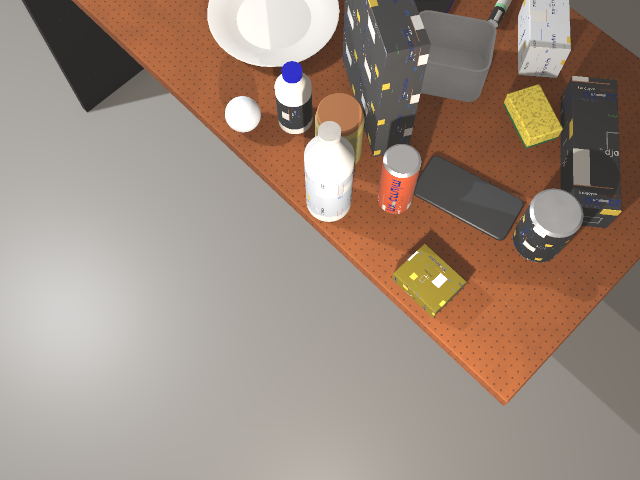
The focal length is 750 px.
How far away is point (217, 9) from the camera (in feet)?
4.21

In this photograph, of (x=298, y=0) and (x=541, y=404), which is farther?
(x=541, y=404)

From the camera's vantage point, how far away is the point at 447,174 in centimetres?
117.7

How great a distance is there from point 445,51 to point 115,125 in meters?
1.09

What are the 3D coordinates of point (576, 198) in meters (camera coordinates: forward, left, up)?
(1.098, -0.373, 0.060)

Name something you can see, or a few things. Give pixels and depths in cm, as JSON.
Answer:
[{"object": "can", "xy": [398, 178], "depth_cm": 104.4}, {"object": "box", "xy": [543, 37], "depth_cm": 118.6}]

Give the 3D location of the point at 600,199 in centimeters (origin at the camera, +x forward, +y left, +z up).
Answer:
(109.8, -40.8, 5.9)

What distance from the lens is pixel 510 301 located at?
1.11 metres

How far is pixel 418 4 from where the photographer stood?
1296 mm

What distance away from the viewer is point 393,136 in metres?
1.15

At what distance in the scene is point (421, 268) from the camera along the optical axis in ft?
3.61

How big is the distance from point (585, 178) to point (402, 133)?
27.7 centimetres

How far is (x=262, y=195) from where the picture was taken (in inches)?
77.51

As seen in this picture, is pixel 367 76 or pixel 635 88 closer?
pixel 367 76

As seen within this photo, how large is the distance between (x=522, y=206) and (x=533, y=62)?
244 millimetres

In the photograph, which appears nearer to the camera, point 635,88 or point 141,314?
point 635,88

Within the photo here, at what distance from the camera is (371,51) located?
102.4 cm

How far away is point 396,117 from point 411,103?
0.118ft
